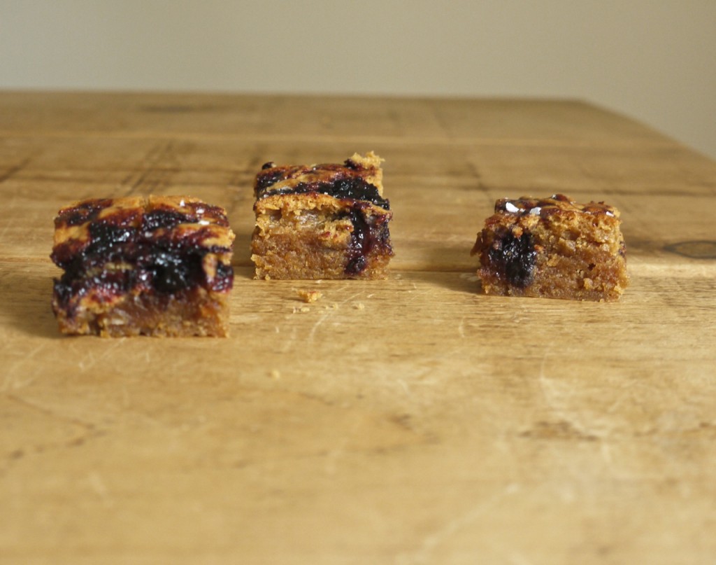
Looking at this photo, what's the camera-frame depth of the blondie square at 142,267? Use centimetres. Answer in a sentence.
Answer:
The z-distance from the camera to the blondie square at 142,267 is 33.5 cm.
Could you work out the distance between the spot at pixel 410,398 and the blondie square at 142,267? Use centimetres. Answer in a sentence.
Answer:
The spot at pixel 410,398 and the blondie square at 142,267 sit about 7.7 cm from each other.
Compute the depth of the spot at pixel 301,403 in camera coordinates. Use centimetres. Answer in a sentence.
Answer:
In this image, the depth of the spot at pixel 301,403 is roughly 31.1 cm.
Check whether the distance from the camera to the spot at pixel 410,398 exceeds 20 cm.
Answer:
Yes.
